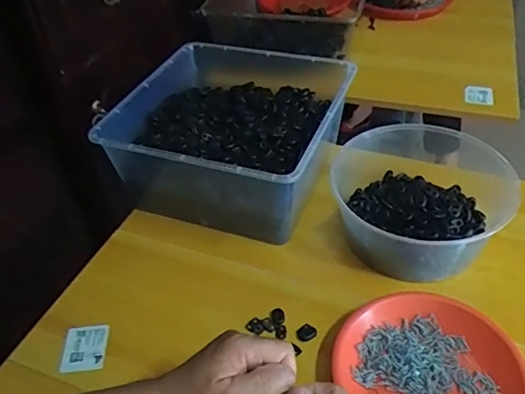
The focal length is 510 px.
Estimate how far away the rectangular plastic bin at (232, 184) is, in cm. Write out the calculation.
Endpoints: (90, 129), (313, 186)
Real span: about 33.9 cm
Span in the image = sqrt((313 - 90)^2 + (186 - 129)^2) = 230 px
Distance = focal length * real span / span in the image = 510 * 33.9 / 230 = 75.2 cm
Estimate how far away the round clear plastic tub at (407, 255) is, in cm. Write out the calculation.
Endpoints: (334, 197), (521, 197)
Real span: about 25.0 cm
Span in the image = 521 - 334 = 187 px
Distance = focal length * real span / span in the image = 510 * 25.0 / 187 = 68.2 cm
